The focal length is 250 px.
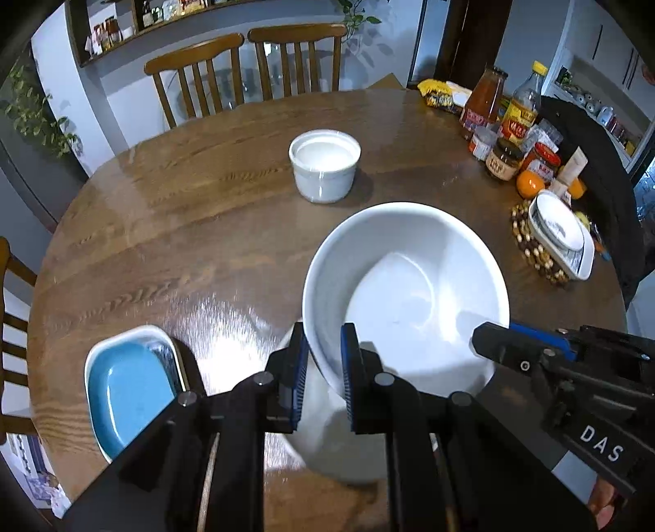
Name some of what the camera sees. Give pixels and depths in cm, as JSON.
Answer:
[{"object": "table", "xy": [184, 212], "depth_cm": 30.0}]

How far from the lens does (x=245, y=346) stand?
0.732ft

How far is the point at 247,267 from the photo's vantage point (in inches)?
10.39

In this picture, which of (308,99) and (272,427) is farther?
(308,99)

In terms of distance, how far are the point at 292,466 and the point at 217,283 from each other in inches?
7.90

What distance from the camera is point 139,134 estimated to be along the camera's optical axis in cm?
95.0

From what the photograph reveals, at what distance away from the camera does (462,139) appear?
426 millimetres

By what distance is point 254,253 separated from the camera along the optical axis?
0.272 m

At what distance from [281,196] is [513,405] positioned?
1.266ft

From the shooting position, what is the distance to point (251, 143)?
14.86 inches

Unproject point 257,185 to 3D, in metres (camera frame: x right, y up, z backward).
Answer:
(-0.099, 0.112, -0.325)

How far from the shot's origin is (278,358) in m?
0.092

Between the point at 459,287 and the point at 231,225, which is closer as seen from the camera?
the point at 459,287

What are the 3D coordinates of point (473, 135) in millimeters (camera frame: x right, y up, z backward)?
(293, 269, -399)

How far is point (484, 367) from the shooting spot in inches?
4.31

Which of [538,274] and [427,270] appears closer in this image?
[427,270]

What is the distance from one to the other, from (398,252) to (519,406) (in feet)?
0.798

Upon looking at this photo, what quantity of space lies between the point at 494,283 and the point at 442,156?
34.8 centimetres
